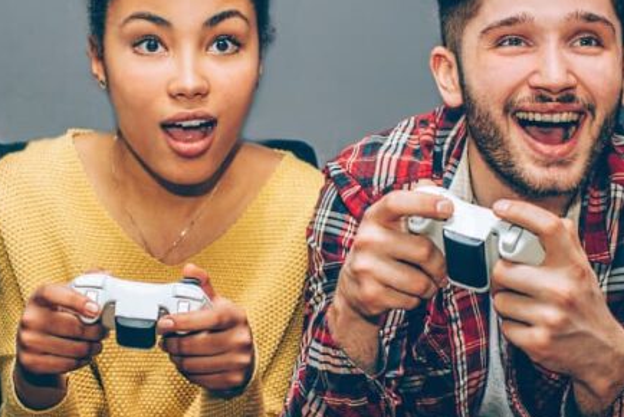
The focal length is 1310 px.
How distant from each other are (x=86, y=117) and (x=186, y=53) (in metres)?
0.19

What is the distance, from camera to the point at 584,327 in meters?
1.79

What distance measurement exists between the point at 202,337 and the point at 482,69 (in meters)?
0.56

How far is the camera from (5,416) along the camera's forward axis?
1882 mm

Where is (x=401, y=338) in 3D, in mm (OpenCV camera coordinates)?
(130, 188, 1872)

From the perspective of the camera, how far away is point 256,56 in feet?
6.40

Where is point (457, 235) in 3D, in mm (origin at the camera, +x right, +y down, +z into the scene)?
(192, 35, 1713)

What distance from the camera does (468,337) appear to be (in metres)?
1.87

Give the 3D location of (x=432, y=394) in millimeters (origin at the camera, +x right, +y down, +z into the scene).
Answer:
(175, 271, 1885)

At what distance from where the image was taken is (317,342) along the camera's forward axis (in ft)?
6.16

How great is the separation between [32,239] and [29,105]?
21 centimetres

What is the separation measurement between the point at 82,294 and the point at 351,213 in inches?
16.2

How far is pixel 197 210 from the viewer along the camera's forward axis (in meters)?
1.96

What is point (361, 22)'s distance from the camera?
198 cm

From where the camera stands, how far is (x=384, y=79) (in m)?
1.99

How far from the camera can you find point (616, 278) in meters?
1.88

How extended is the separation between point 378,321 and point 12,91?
0.65 m

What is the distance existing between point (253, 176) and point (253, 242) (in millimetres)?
102
